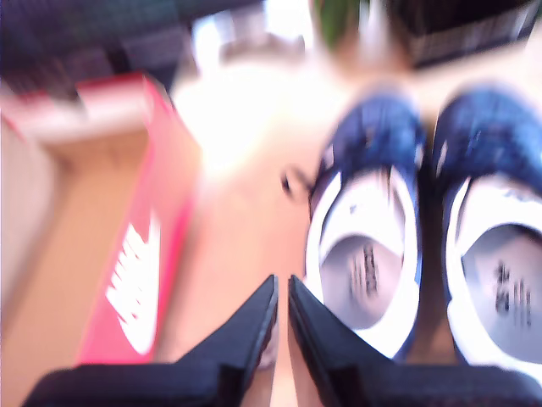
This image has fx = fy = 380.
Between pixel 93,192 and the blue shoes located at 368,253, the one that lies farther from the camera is pixel 93,192.
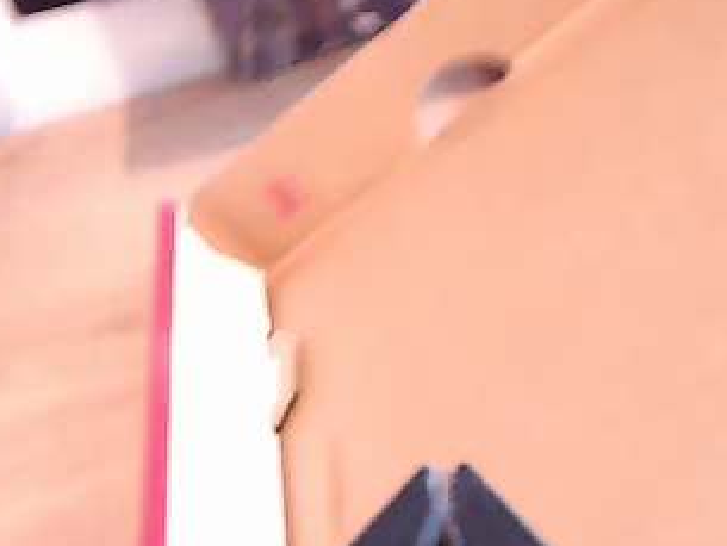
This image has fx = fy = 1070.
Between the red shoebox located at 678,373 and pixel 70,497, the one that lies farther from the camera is pixel 70,497.
